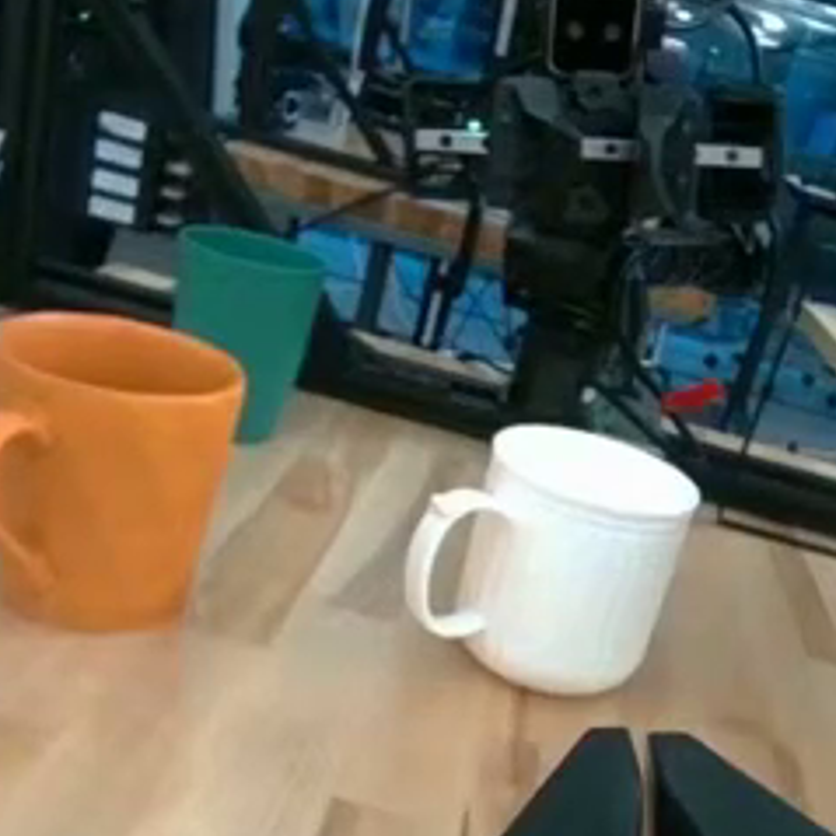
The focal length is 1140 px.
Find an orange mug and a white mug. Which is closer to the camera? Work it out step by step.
Orange mug: at (92, 452), depth ≈ 37.8 cm
White mug: at (582, 501), depth ≈ 42.0 cm
Comparison: 37.8 < 42.0
Answer: orange mug
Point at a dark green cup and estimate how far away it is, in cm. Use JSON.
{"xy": [250, 278], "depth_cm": 57.5}
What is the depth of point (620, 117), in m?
0.556
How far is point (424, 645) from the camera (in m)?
0.479
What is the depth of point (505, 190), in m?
0.559
